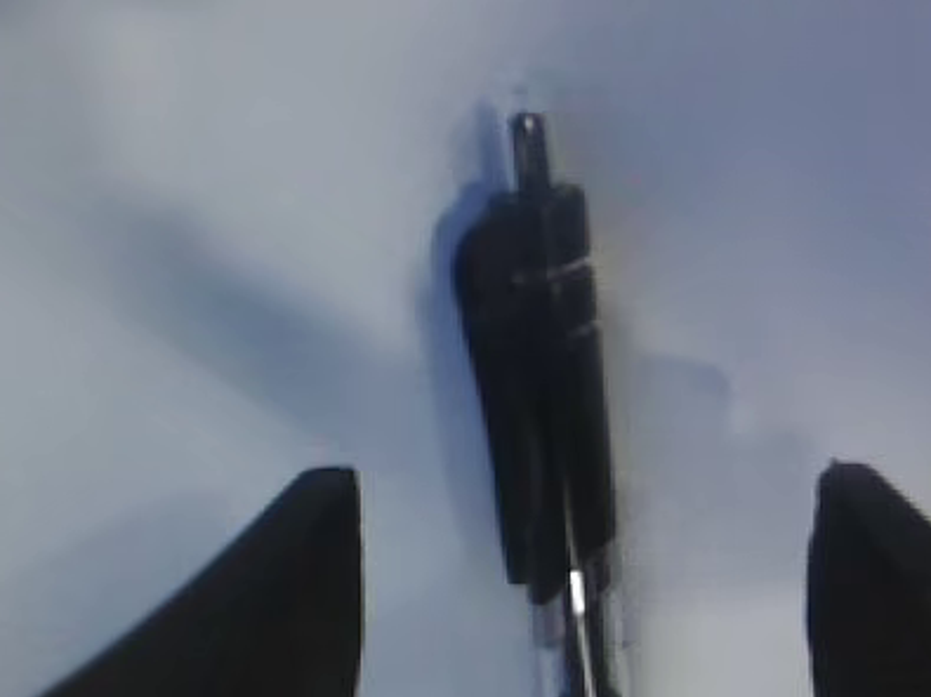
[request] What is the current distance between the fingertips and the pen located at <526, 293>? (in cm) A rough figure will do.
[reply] 3
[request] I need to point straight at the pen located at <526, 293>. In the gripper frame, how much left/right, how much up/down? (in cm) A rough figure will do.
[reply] 1 to the left, 2 up
